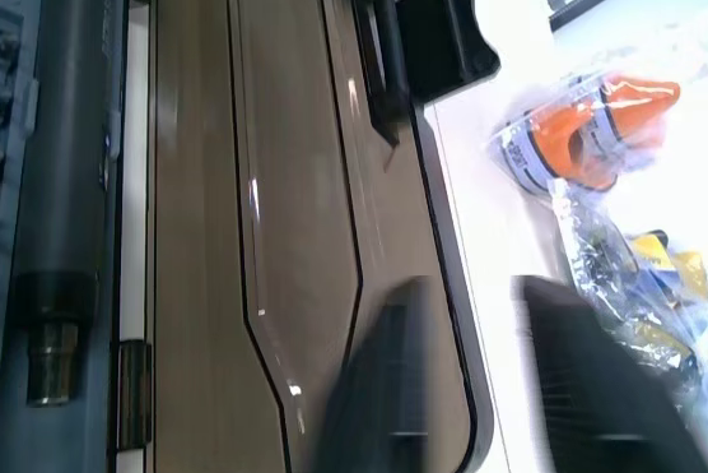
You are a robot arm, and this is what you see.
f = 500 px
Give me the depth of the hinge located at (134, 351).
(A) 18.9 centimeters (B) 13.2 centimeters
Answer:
(B)
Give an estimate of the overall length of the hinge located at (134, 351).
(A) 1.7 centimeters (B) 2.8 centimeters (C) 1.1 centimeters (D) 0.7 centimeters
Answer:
(B)
